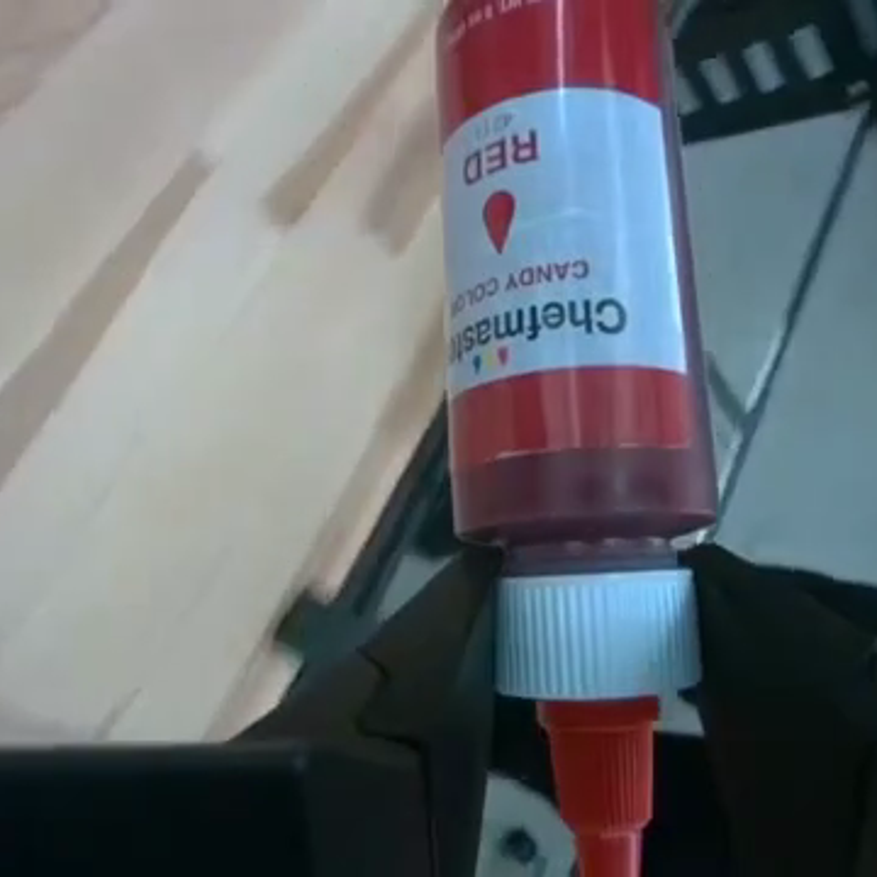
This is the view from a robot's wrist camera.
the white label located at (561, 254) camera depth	98 millimetres
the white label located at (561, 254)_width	30 millimetres
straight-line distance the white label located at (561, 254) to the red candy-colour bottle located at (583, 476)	28 millimetres
